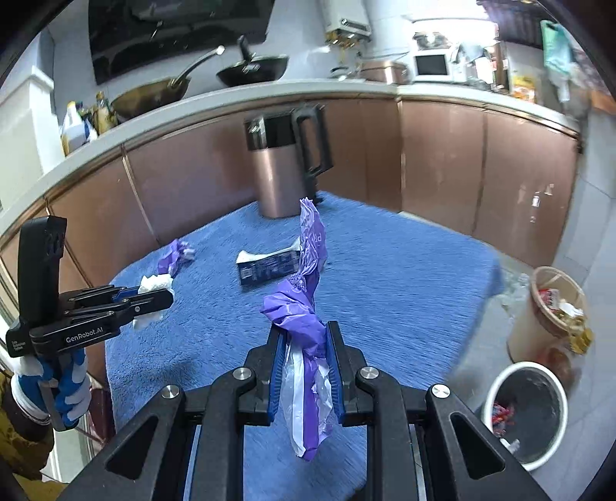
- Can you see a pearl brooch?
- No
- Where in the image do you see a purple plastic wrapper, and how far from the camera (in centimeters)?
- column 304, row 320, 10.8cm
